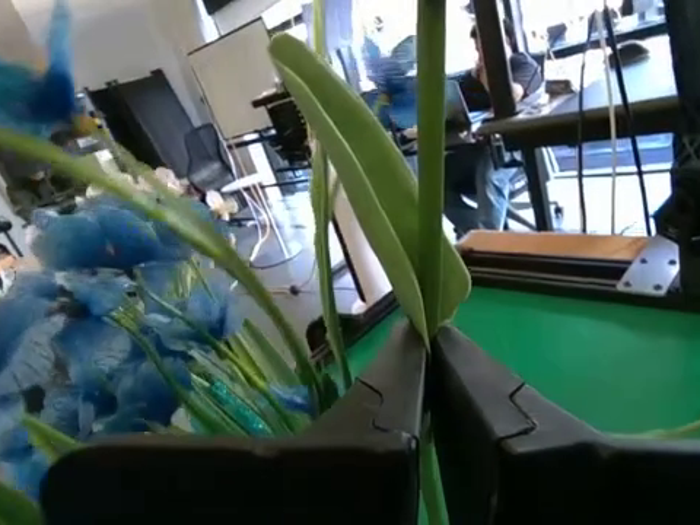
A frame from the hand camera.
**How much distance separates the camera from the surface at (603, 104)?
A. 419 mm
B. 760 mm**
B.

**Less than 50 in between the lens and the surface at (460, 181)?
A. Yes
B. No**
B.

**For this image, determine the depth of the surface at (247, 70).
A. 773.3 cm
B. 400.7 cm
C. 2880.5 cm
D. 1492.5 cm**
B.

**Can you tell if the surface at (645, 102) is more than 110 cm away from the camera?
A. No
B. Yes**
A.

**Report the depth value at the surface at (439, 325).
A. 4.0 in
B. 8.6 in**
A.

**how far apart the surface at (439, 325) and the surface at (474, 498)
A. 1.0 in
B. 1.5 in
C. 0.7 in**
B.

